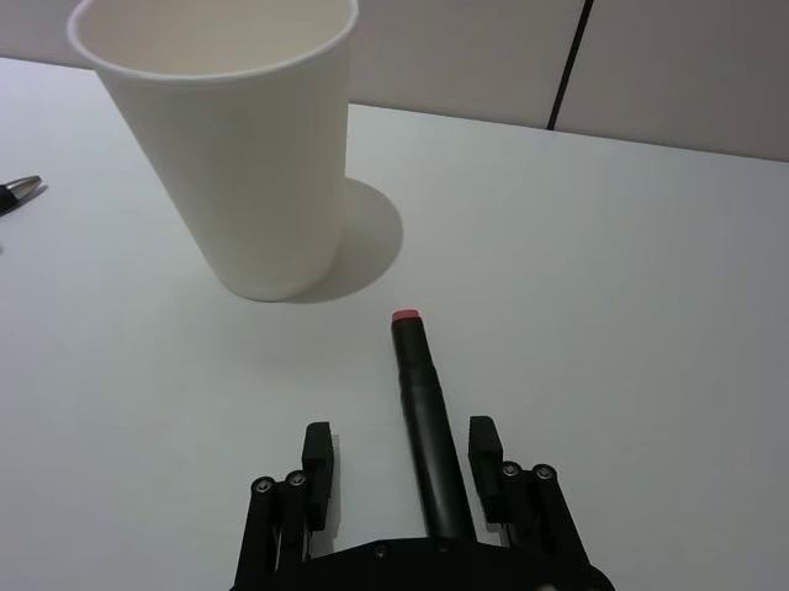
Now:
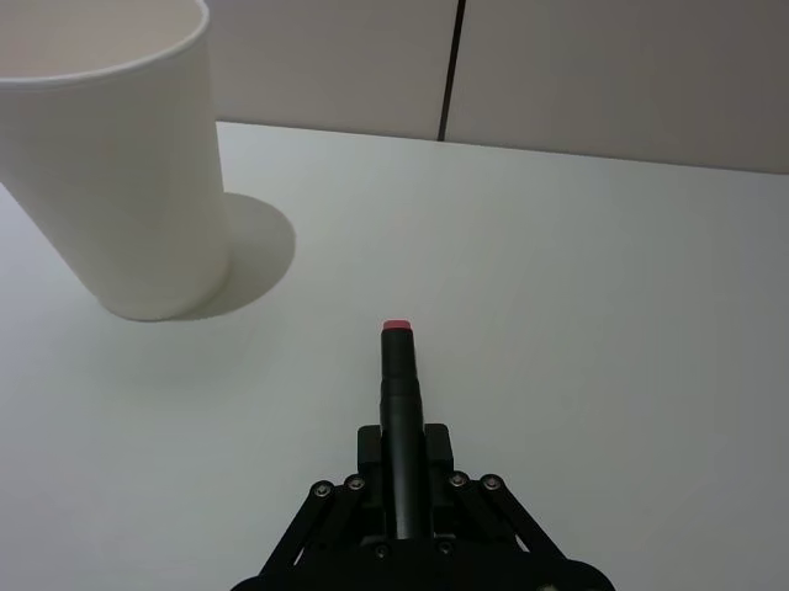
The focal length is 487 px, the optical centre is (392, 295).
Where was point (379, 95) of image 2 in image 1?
[491, 80]
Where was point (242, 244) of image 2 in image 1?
[349, 230]
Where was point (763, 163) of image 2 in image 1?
out of view
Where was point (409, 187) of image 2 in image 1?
[518, 179]
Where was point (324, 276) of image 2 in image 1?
[430, 267]
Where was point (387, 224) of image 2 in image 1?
[494, 217]
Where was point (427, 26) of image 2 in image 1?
out of view
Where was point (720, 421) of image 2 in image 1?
out of view
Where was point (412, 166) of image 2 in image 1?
[521, 157]
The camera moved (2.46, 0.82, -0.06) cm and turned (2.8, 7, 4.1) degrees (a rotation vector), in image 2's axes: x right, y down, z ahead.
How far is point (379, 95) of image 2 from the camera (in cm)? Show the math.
In image 1: (491, 80)
Lens distortion: small
Corrected for the turn = (491, 80) rotated by (-2.8, -7, -4.1) degrees = (415, 107)
Parallax in x = 415 − 379 = 36 px
Pixels from centre = 415 − 392 = 23 px
Depth = (focal length × move right − pixels from centre × move ahead) / parallax = (487 × 2.46 − 23 × (-0.06)) / 36 = (1198.02 − (-1.38)) / 36 = 1199.4 / 36 = 33.3 cm
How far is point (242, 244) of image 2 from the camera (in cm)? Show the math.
In image 1: (349, 230)
Lens distortion: small
Corrected for the turn = (349, 230) rotated by (-2.8, -7, -4.1) degrees = (285, 259)
Parallax in x = 285 − 242 = 43 px
Pixels from centre = 285 − 392 = -107 px
Depth = (focal length × move right − pixels from centre × move ahead) / parallax = (487 × 2.46 − (-107) × (-0.06)) / 43 = (1198.02 − 6.42) / 43 = 1191.6 / 43 = 27.7 cm
